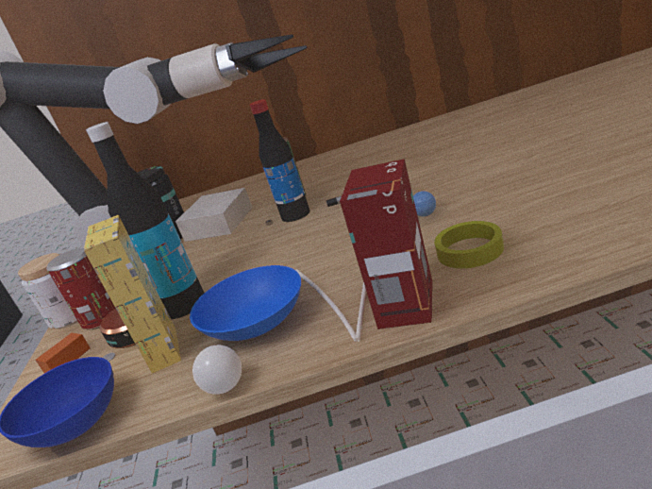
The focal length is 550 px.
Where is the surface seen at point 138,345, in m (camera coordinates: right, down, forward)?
(-0.244, 0.132, 0.714)

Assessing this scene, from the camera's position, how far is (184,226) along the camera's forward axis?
112.2cm

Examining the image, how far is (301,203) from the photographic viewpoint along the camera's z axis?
1065mm

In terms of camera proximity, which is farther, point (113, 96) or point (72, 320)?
point (72, 320)

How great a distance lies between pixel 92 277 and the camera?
0.877 metres

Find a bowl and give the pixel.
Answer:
(247,303)

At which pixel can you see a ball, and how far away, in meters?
(425,203), 0.896 meters

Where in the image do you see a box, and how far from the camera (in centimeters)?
(63, 352), 81.0 centimeters

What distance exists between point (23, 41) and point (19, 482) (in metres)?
0.995

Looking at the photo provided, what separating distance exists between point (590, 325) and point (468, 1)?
1047mm

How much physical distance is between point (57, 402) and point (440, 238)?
0.561 m

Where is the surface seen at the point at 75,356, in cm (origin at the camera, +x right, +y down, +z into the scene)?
(-37.5, 16.7, 82.5)

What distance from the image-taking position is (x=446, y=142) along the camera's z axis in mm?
1233

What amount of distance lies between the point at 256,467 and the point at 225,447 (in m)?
0.157

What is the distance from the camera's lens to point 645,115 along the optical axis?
3.412 ft

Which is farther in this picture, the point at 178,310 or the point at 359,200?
the point at 178,310

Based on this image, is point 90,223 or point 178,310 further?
point 90,223

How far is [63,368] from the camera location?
72.3 cm

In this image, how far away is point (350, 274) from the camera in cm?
82.0

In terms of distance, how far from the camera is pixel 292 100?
1371 millimetres
